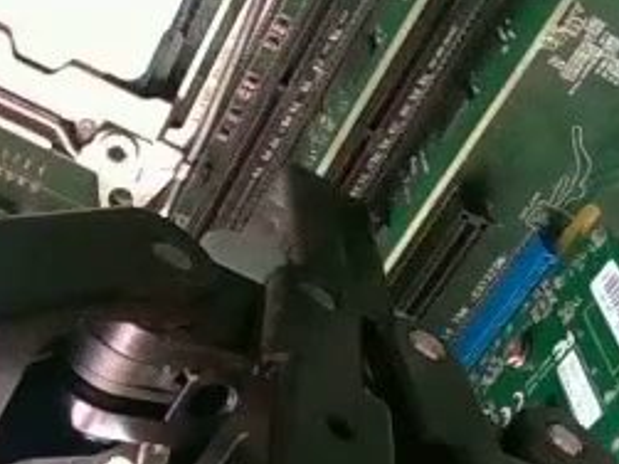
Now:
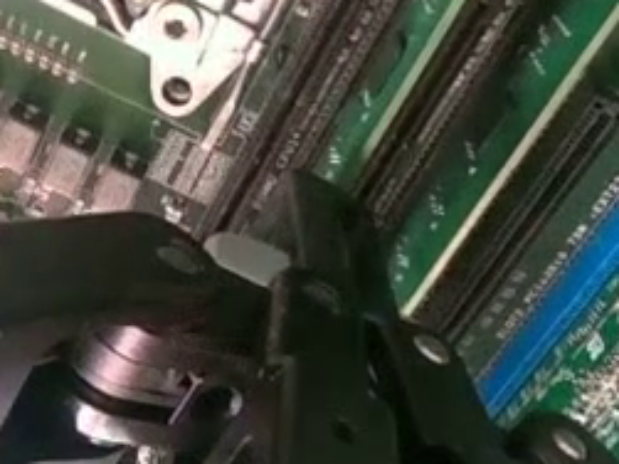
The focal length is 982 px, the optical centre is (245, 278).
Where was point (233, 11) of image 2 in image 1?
[164, 137]
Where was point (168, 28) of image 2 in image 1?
[111, 153]
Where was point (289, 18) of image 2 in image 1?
[212, 142]
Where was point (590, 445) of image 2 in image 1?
on the gripper
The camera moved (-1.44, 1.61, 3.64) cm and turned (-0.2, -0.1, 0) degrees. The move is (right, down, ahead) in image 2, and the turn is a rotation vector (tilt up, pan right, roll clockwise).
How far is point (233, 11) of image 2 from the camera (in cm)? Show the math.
Same point in image 1: (164, 137)
Lens distortion: small
With the camera's turn undone = (164, 137) rotated by (0.2, 0.1, 0) degrees = (166, 134)
Disparity in y = 134 − 11 = 123 px
Pixels from centre = 134 − 278 = -144 px
Depth = (focal length × move down − pixels from centre × move ahead) ÷ disparity = (982 × 1.61 − (-144) × 3.64) ÷ 123 = (1581.02 − (-524.16)) ÷ 123 = 2105.18 ÷ 123 = 17.1 cm
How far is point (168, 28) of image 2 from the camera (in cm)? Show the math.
Same point in image 1: (111, 153)
Lens distortion: small
With the camera's turn undone = (111, 153) rotated by (0.2, 0.1, 0) degrees = (113, 150)
Disparity in y = 150 − 28 = 122 px
Pixels from centre = 150 − 278 = -128 px
Depth = (focal length × move down − pixels from centre × move ahead) ÷ disparity = (982 × 1.61 − (-128) × 3.64) ÷ 122 = (1581.02 − (-465.92)) ÷ 122 = 2046.94 ÷ 122 = 16.8 cm
